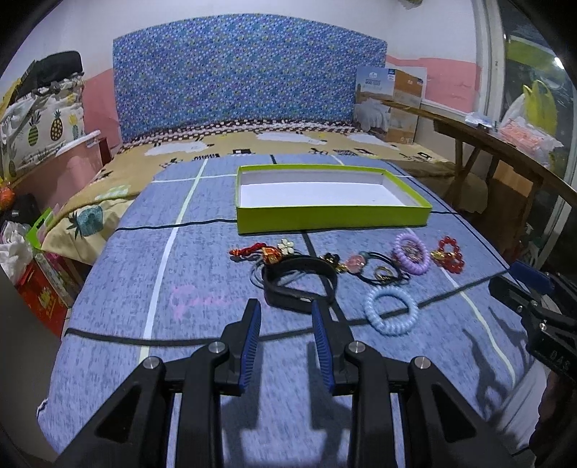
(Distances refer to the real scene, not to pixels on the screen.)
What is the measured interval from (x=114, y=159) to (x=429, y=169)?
1.52 meters

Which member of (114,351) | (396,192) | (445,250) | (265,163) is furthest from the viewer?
(265,163)

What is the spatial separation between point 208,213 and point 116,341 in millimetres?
202

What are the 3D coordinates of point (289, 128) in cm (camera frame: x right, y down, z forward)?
(2.7, -73.7, 122.9)

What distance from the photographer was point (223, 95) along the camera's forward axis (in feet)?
3.75

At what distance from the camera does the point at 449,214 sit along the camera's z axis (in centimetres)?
33.4

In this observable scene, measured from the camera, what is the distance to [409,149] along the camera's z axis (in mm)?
1079

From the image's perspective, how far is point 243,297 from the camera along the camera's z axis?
182mm

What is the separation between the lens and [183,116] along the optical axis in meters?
1.15

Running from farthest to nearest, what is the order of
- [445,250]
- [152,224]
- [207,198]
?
[207,198] > [152,224] > [445,250]

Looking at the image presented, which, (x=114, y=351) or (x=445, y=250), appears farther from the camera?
(x=445, y=250)

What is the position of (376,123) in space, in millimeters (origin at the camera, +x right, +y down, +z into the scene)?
(607, -829, 1218)

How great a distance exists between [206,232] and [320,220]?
0.446 feet

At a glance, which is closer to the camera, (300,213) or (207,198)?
(300,213)

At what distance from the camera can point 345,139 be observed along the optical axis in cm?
109.4

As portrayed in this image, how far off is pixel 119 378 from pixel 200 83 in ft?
5.01

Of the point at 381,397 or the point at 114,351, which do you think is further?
the point at 114,351

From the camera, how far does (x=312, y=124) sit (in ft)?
4.40

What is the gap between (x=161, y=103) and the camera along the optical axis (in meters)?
1.04

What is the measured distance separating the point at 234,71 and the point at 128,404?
1569 millimetres

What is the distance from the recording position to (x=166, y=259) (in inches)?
8.26

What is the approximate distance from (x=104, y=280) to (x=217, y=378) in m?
0.20

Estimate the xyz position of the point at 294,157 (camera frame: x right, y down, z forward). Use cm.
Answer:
(2.2, -21.5, 49.7)
